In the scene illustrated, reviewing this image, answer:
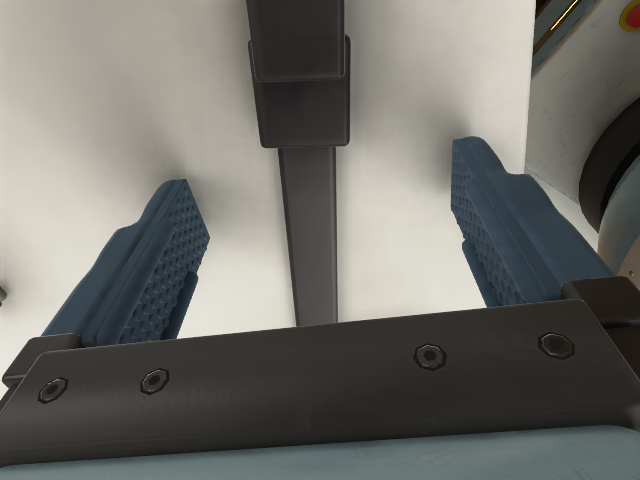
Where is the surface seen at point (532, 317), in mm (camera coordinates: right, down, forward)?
(33, 12, 63)

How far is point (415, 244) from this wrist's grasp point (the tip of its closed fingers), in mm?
51

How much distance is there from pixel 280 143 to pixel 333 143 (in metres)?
0.018

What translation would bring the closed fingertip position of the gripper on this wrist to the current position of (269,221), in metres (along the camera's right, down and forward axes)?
(-0.021, 0.010, 0.016)

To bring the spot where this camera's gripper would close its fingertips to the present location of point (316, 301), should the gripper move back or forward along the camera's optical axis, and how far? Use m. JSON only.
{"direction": "forward", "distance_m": 0.037}

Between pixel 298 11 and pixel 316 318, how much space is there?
13.3cm

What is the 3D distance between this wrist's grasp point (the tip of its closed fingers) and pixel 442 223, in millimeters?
54

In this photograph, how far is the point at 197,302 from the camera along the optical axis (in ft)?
0.649

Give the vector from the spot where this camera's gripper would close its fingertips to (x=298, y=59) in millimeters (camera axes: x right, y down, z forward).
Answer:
(-6, -33, -39)

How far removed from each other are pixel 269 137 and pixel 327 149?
0.071 ft

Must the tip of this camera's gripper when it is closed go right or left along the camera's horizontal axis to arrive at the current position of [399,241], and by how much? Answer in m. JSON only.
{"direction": "right", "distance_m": 0.034}

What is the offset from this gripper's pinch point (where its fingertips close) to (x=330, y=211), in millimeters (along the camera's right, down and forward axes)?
(4, 7, 7)

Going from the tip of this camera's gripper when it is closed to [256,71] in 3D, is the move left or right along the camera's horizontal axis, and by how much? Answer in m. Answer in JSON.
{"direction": "left", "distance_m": 0.018}

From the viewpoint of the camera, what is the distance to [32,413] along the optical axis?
64mm

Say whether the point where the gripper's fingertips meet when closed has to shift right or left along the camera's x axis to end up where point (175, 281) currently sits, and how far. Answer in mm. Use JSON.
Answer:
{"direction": "left", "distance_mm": 47}

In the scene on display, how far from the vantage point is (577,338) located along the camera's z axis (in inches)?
2.31

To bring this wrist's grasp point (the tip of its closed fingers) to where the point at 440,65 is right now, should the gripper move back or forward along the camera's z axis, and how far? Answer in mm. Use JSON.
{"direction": "back", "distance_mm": 21}

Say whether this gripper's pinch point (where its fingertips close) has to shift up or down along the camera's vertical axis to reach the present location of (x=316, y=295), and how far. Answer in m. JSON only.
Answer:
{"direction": "down", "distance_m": 0.043}

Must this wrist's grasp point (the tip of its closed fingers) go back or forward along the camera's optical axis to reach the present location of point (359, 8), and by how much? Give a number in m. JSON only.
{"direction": "back", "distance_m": 0.030}

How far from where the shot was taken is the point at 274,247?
177mm
